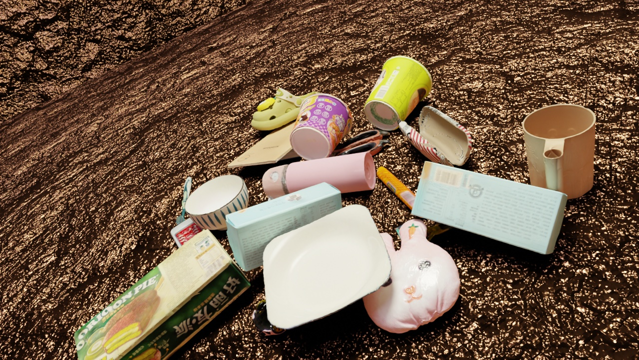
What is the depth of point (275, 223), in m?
0.66
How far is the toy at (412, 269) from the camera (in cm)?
57.6
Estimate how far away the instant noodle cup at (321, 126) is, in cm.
88.5
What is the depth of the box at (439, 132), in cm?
78.4
